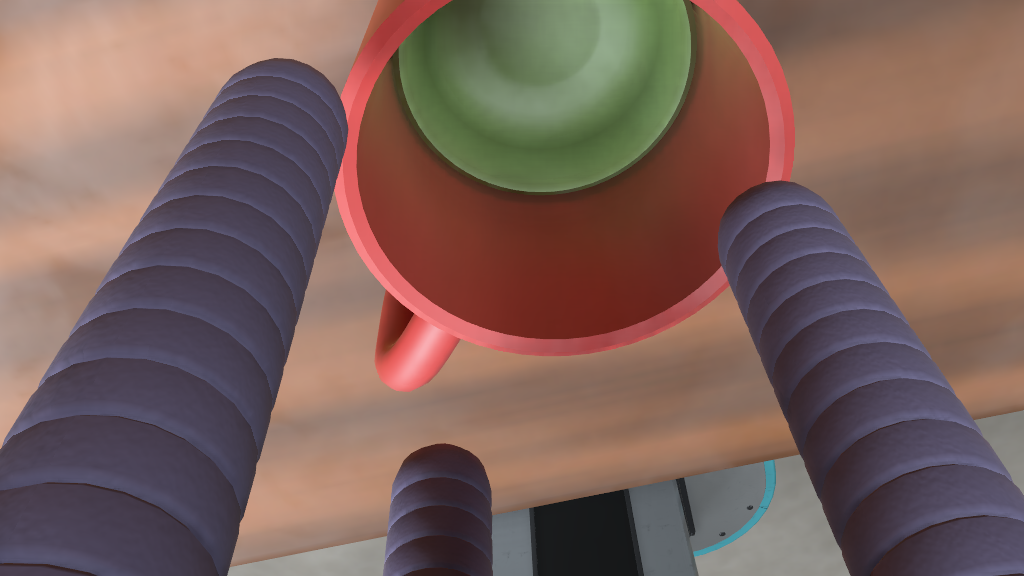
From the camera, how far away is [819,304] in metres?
0.103

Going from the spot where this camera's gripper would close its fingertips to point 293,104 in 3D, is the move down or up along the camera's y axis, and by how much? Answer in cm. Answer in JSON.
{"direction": "up", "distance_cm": 1.9}

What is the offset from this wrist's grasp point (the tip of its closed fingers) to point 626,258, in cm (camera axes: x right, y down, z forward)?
(2.5, -0.4, 4.4)

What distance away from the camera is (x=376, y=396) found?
11.35 inches

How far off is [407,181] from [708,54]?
66 millimetres

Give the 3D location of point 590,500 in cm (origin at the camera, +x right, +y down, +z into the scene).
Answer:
(9.7, 26.3, 112.7)

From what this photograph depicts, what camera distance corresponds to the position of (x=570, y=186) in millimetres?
209

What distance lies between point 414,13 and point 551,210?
0.266 ft

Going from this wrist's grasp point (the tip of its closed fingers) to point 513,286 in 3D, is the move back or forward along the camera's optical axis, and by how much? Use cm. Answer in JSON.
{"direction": "forward", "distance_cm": 4.1}

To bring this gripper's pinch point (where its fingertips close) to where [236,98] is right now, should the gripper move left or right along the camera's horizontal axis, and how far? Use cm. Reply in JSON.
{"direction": "left", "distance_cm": 3.0}

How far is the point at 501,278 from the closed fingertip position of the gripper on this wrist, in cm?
4.2

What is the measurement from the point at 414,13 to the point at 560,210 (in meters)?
0.081

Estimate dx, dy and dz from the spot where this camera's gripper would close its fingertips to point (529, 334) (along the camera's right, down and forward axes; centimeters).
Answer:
(0.5, 1.1, 3.0)

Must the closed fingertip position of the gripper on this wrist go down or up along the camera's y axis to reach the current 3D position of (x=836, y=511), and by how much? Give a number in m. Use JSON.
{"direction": "down", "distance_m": 0.024}

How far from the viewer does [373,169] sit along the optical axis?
0.165 meters

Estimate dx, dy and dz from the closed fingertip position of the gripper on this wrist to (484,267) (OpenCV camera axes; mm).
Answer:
(-4, -2, 43)

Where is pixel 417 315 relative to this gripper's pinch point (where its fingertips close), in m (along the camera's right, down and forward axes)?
(-0.016, 0.007, 0.025)

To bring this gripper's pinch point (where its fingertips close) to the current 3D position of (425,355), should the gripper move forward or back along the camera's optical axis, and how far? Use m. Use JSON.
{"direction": "forward", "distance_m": 0.042}

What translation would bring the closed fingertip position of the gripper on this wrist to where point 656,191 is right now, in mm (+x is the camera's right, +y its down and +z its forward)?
(32, -18, 54)

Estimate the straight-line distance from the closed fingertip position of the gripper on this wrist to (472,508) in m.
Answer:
0.038
